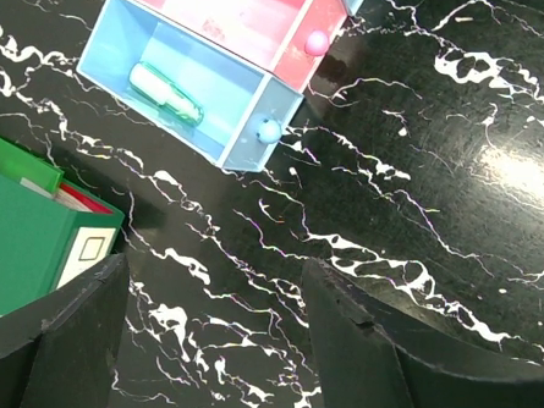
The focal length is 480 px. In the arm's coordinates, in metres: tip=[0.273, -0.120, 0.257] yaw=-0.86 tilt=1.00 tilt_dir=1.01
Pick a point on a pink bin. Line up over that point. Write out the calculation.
Pink bin: at (270, 6)
Spot straight below the gripper: (352, 250)
Gap right in the picture ~ -0.063 m
Gap up in the picture ~ 0.206 m
Picture right, in the arm's axes = (cos(yaw), sin(yaw)) = (cos(-0.86), sin(-0.86)) = (0.652, -0.758)
Picture up, in the arm's axes = (-sin(yaw), cos(yaw)) = (0.758, 0.652)
Move = gap right * picture right + gap up * picture up = -0.063 * (0.652, -0.758) + 0.206 * (0.758, 0.652) = (0.115, 0.182) m
Target = tip + move = (0.273, -0.120) + (0.115, 0.182) = (0.388, 0.062) m
Length of the move = sqrt(0.115**2 + 0.182**2) = 0.215 m
Already lined up (within 0.02 m)? 0.215 >= 0.02, so no
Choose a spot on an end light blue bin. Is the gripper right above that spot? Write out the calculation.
End light blue bin: at (224, 73)
Spot straight below the gripper: (352, 250)
Gap right in the picture ~ -0.107 m
Gap up in the picture ~ 0.154 m
Picture right, in the arm's axes = (cos(yaw), sin(yaw)) = (cos(-0.86), sin(-0.86)) = (0.652, -0.758)
Picture up, in the arm's axes = (-sin(yaw), cos(yaw)) = (0.758, 0.652)
Move = gap right * picture right + gap up * picture up = -0.107 * (0.652, -0.758) + 0.154 * (0.758, 0.652) = (0.047, 0.182) m
Target = tip + move = (0.273, -0.120) + (0.047, 0.182) = (0.320, 0.062) m
Length of the move = sqrt(0.047**2 + 0.182**2) = 0.188 m
Lined up (within 0.02 m)? 0.188 >= 0.02, so no
